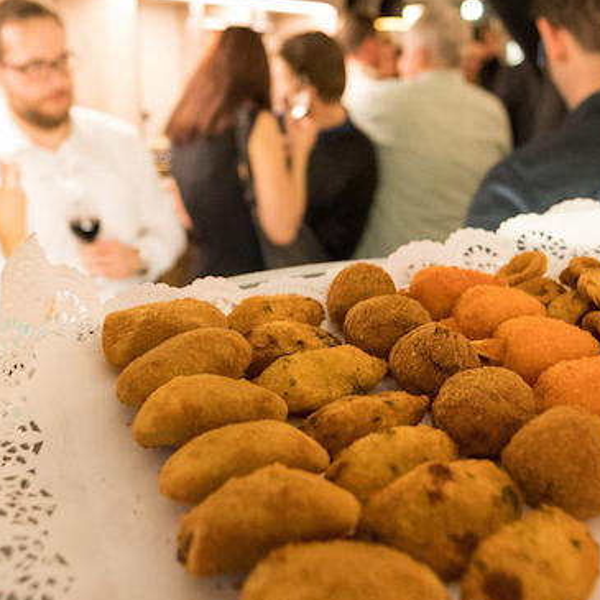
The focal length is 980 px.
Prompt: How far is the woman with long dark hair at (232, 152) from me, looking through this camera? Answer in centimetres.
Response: Looks like 227.3 cm.

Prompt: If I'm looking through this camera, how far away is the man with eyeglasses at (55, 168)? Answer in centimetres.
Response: The depth is 220.7 cm.

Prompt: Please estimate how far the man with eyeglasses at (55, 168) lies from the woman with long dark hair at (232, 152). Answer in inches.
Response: My estimate is 15.7 in.

